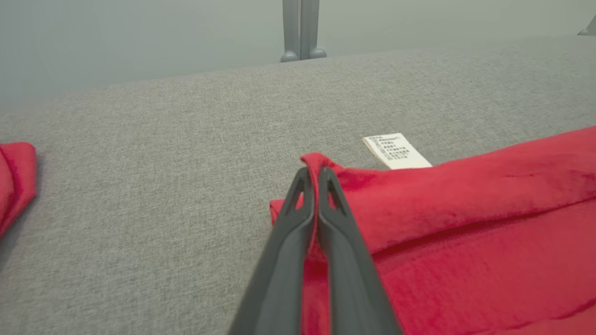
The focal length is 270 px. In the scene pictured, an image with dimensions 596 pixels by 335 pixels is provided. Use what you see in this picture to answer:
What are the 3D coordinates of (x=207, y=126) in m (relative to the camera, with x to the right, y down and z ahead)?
(-0.072, -0.033, 0.215)

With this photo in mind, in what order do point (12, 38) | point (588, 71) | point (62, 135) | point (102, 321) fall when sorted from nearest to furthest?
point (102, 321) → point (62, 135) → point (588, 71) → point (12, 38)

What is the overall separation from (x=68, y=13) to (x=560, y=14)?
4.020 ft

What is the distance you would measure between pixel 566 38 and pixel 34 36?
88.4 centimetres

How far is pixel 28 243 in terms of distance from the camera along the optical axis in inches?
5.86

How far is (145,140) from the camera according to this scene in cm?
20.4

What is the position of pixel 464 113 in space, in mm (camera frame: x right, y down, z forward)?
(145, -47, 224)

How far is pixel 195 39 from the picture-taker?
52.4cm

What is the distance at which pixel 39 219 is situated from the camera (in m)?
0.159

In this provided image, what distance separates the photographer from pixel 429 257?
0.459 ft

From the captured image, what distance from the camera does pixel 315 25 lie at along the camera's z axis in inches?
22.44

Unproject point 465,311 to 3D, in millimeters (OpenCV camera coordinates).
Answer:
(80, 69, 123)

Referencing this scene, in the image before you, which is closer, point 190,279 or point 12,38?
point 190,279

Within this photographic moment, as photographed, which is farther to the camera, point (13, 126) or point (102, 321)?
point (13, 126)

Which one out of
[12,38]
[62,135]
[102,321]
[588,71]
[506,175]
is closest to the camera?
[102,321]

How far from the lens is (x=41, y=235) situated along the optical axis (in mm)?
152

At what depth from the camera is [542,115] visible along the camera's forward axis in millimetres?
224

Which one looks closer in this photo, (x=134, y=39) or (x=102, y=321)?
(x=102, y=321)

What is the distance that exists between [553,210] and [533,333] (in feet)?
0.270

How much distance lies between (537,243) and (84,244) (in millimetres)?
255

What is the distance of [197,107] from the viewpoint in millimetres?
234

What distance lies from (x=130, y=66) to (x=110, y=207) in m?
0.480

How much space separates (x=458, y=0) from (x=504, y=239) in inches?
27.46
